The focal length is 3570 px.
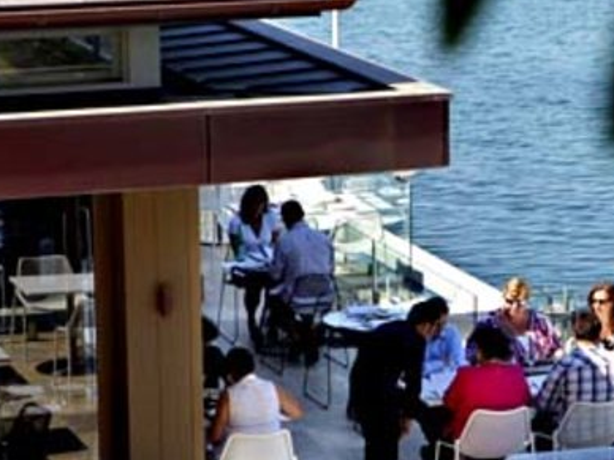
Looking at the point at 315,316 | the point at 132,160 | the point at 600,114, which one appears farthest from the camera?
the point at 315,316

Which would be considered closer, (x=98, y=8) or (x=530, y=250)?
(x=530, y=250)

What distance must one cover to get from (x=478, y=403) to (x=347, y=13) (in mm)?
11989

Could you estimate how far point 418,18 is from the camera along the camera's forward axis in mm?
1188

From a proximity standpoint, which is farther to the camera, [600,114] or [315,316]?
[315,316]

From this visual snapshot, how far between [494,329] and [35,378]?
6.19 ft

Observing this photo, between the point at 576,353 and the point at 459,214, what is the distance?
1208cm

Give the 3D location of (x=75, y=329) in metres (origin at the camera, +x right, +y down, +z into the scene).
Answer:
(-0.93, 0.40, 14.34)

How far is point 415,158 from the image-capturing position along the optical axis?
44.7 ft

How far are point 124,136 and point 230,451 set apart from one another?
4.14 ft

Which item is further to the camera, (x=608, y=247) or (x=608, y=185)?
(x=608, y=247)

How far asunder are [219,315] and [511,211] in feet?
59.6

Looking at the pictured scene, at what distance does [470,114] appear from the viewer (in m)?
1.67

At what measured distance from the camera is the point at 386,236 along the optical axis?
66.8 feet

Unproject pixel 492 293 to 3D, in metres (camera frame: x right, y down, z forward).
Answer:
(0.98, 0.33, 18.74)

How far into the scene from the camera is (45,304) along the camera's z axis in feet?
46.7

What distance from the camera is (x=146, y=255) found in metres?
13.8

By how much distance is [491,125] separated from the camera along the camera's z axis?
5.15 ft

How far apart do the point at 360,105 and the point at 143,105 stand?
0.83m

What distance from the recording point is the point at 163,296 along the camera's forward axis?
13.9 metres

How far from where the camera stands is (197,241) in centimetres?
1397

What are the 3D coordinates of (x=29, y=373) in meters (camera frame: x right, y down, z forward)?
(-1.11, 0.58, 14.28)

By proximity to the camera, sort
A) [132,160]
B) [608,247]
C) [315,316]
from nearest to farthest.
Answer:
[608,247] < [132,160] < [315,316]
